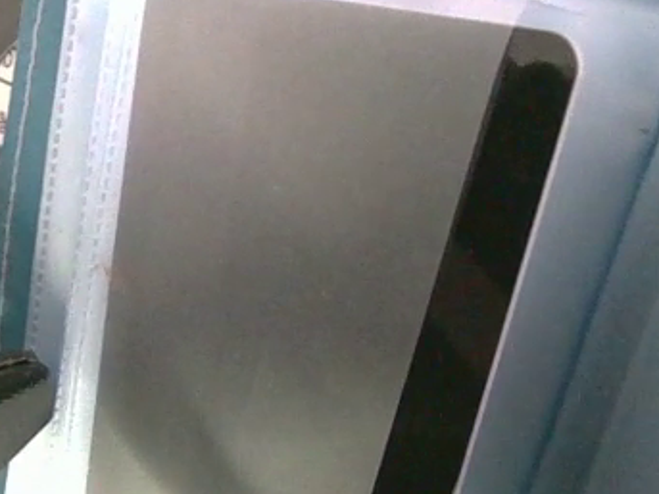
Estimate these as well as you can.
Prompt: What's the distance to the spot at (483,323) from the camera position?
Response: 82 mm

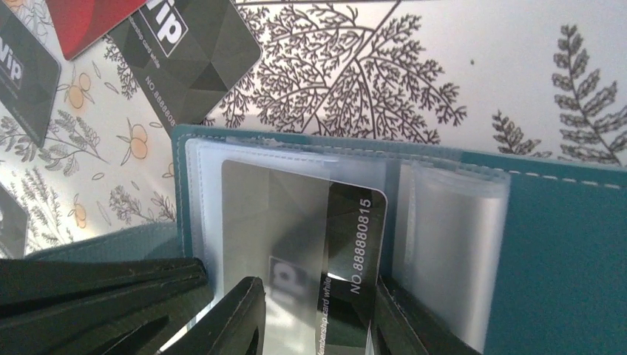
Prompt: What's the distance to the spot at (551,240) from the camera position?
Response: 73 mm

